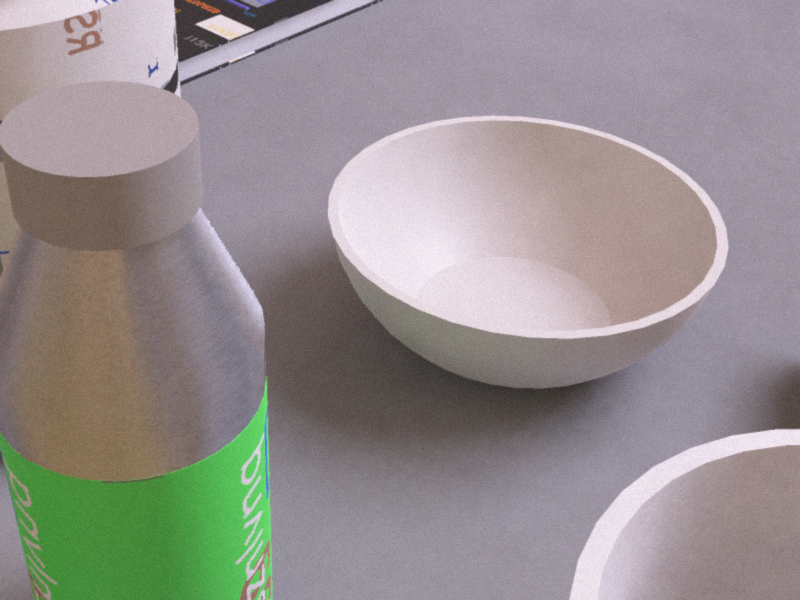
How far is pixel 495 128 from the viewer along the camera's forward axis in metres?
0.372

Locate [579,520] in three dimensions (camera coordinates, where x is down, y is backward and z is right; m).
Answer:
(0.056, -0.293, 0.046)

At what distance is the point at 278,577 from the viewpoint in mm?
274

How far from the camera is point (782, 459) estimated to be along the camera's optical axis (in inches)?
6.09

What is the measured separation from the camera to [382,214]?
0.358 metres

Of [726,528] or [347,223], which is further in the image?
[347,223]

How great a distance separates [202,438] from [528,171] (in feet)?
0.686

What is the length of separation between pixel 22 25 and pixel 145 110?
6.4 centimetres

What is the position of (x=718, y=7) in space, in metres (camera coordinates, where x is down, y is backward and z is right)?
(-0.141, -0.558, 0.154)

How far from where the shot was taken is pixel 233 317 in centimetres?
19.3

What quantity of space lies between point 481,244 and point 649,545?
9.08 inches

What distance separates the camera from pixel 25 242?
18.2 cm

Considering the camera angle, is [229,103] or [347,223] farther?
[229,103]

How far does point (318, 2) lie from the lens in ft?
1.681

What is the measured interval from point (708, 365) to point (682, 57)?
0.213m

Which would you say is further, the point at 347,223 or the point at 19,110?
the point at 347,223

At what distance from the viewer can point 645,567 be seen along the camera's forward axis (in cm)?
15.2

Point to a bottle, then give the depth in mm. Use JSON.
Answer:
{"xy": [128, 358], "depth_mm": 181}
